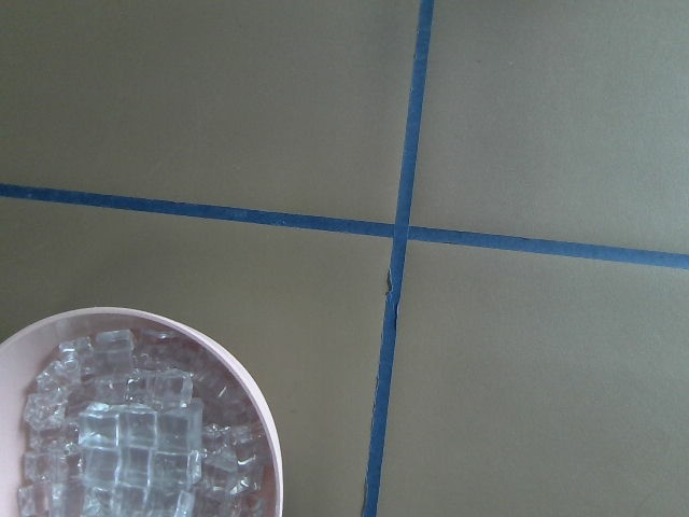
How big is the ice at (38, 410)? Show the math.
Real size ≈ 2.8 cm
Endpoints: (24, 413), (65, 407)
Apparent size = √((65 − 24)² + (413 − 407)²) = 41 px
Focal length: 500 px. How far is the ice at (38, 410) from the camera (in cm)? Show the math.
Depth = focal length × real size / apparent size = 500 × 2.8 / 41 = 34.1 cm
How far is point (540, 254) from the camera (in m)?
0.36
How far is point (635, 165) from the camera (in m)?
0.36
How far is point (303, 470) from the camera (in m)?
0.36
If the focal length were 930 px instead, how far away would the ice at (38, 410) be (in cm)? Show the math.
Depth = focal length × real size / apparent size = 930 × 2.8 / 41 = 63.5 cm
